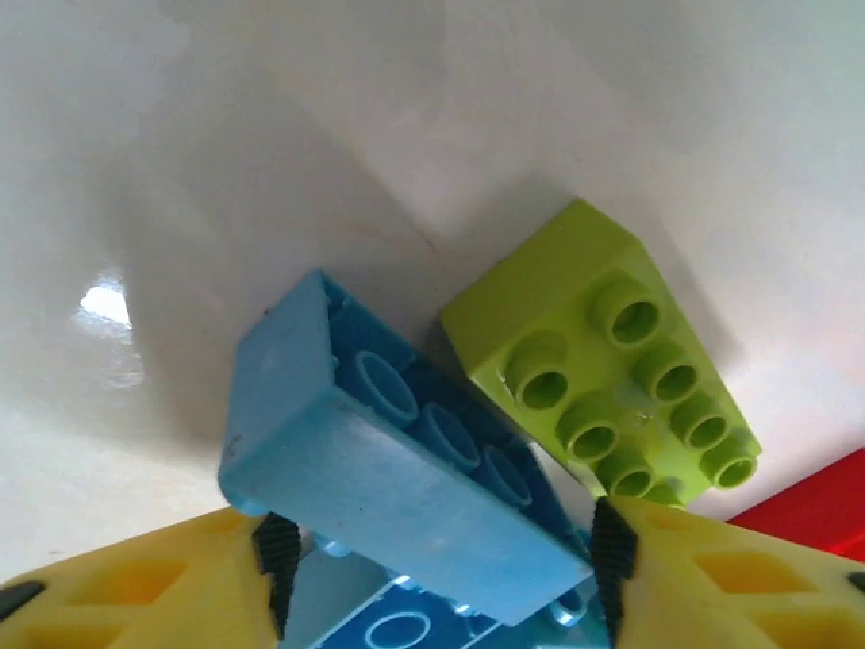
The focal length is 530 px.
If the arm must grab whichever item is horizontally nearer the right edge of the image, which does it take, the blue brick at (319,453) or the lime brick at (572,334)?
the lime brick
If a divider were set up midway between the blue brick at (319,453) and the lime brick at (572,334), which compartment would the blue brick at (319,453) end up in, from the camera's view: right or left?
left
